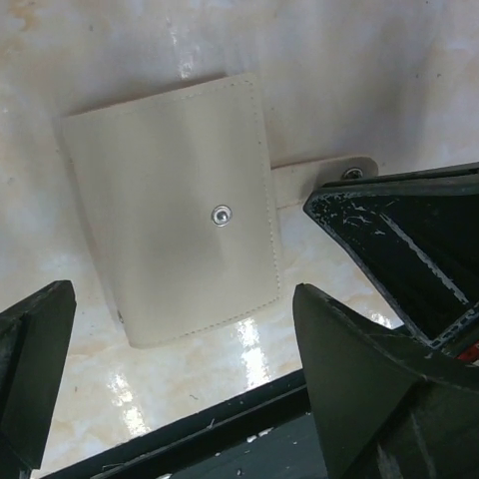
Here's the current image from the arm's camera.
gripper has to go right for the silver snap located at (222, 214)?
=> yes
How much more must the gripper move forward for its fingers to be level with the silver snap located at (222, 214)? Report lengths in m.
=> about 0.046 m
